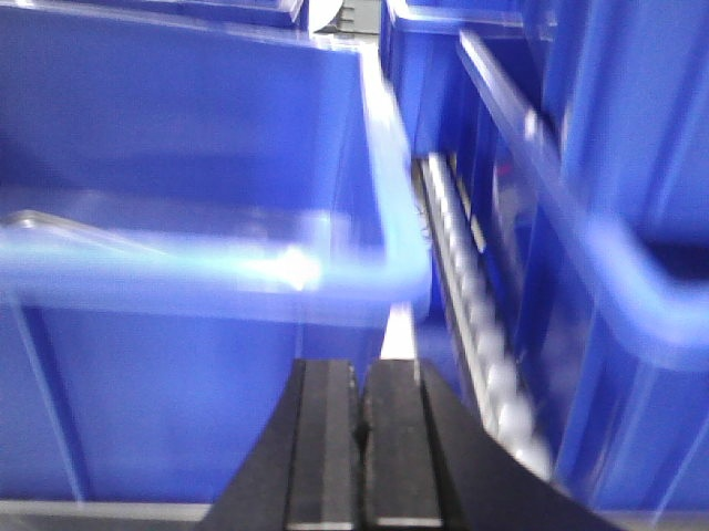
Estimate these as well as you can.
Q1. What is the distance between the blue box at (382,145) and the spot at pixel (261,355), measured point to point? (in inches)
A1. The distance is about 5.3 in.

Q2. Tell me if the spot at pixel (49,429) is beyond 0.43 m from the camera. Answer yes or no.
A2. No.

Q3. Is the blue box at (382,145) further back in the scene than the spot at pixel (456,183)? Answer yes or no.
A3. No.

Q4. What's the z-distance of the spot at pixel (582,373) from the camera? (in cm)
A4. 28.8 cm or so.

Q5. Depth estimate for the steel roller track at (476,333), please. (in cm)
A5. I'd estimate 45.2 cm.

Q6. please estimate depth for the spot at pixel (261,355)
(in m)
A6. Roughly 0.228 m from the viewpoint.

